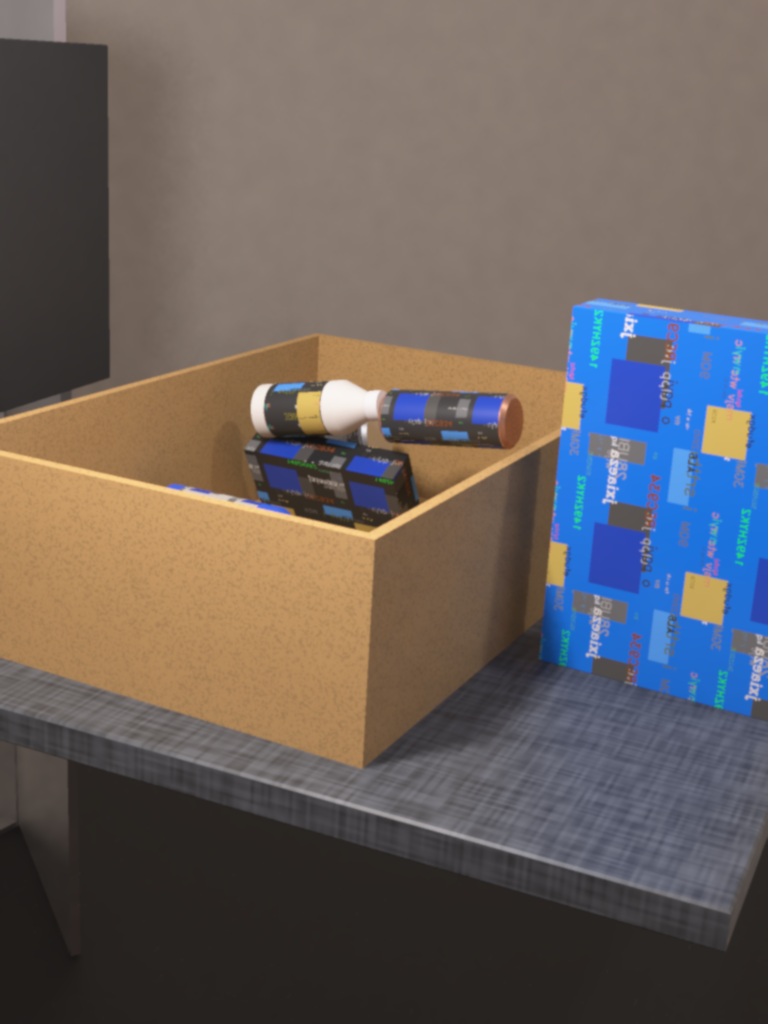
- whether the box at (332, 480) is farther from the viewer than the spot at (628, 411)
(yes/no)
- yes
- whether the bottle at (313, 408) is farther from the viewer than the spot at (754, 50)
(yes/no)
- no
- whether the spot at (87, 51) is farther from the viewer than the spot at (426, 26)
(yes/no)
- no
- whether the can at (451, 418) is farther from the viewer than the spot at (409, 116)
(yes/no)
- no
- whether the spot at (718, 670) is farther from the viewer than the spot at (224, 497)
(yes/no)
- no
